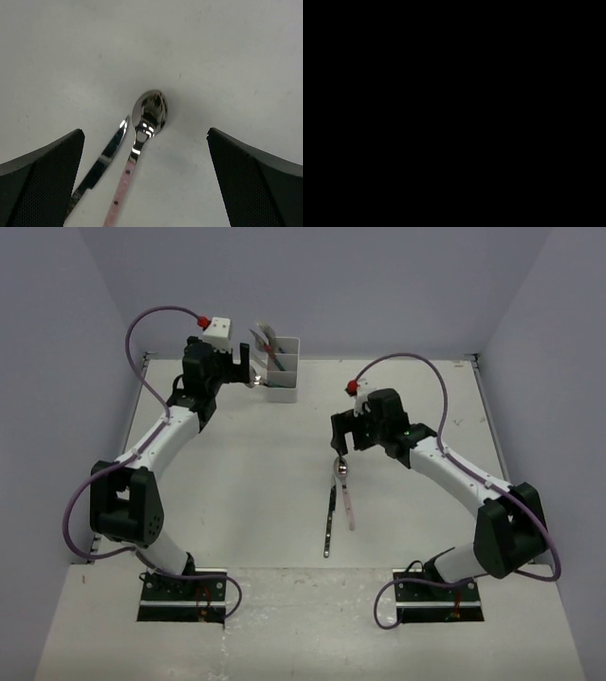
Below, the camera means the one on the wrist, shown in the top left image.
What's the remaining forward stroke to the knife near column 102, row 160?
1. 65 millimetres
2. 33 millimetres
2.
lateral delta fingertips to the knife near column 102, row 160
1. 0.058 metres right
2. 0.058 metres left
2.
